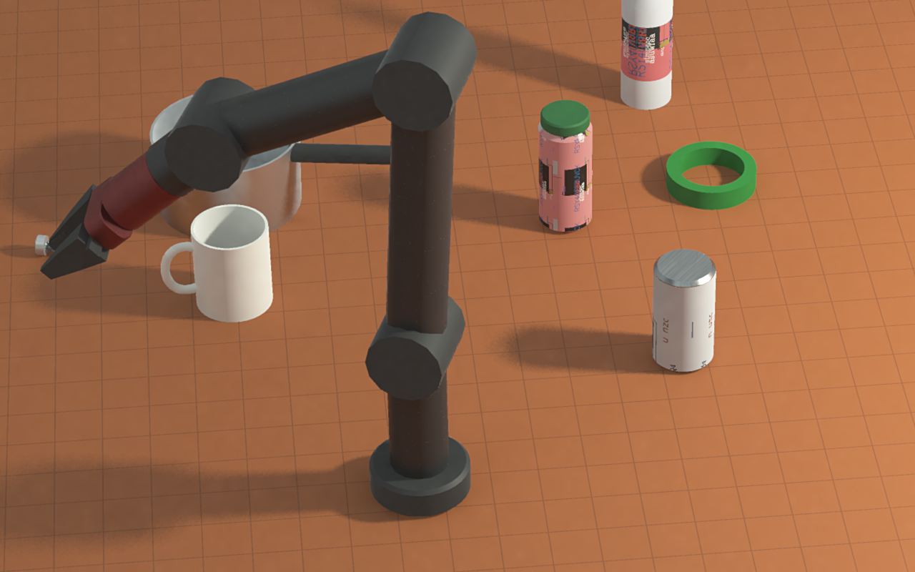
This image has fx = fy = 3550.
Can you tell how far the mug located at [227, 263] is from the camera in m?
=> 3.84 m
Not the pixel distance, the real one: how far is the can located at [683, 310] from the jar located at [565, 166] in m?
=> 0.28 m
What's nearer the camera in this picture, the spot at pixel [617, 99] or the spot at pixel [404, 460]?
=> the spot at pixel [404, 460]
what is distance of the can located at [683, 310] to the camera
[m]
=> 3.74 m
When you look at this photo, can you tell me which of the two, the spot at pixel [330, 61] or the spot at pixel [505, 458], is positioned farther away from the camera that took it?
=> the spot at pixel [330, 61]
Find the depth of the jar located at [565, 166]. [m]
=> 3.94 m
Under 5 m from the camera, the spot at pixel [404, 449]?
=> yes
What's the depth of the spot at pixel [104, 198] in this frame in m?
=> 3.53 m
